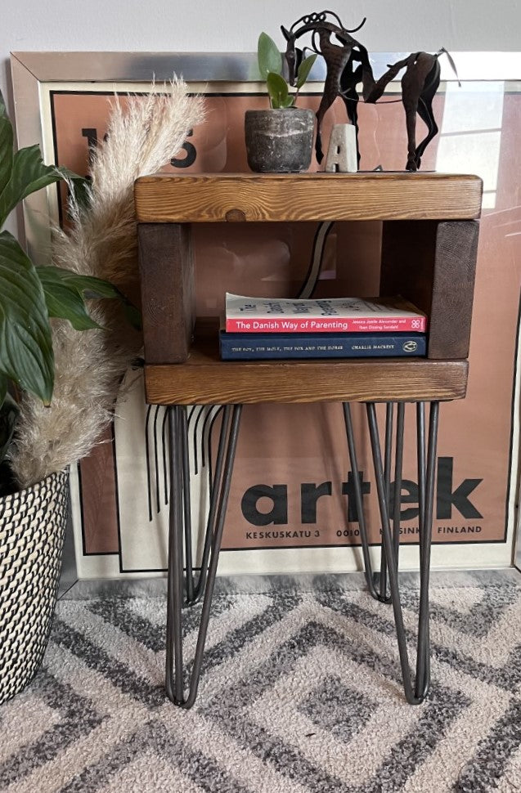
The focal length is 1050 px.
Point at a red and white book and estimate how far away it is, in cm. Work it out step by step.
Pixel: (323, 315)
Endpoints: (225, 314), (426, 317)
Size in pixels = √((426 - 225)² + (317 - 314)²) = 201 px
True size ≈ 20.8 cm
Depth = focal length · true size / size in pixels = 1050 · 20.8 / 201 = 108.7 cm
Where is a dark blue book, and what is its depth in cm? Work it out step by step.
Pixel: (319, 345)
Endpoints: (219, 345), (425, 345)
Size in pixels = 425 - 219 = 206 px
True size ≈ 21.3 cm
Depth = focal length · true size / size in pixels = 1050 · 21.3 / 206 = 108.6 cm
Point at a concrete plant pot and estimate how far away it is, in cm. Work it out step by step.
Pixel: (279, 140)
Endpoints: (246, 147), (312, 132)
Size in pixels = √((312 - 246)² + (147 - 132)²) = 68 px
True size ≈ 7.2 cm
Depth = focal length · true size / size in pixels = 1050 · 7.2 / 68 = 111.2 cm
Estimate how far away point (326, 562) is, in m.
1.406
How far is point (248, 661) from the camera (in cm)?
124.1
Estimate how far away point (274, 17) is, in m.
1.245
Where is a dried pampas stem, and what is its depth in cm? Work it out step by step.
Pixel: (112, 263)
Endpoints: (33, 482), (154, 90)
Size in pixels = √((154 - 33)² + (482 - 90)²) = 410 px
True size ≈ 44.7 cm
Depth = focal length · true size / size in pixels = 1050 · 44.7 / 410 = 114.5 cm
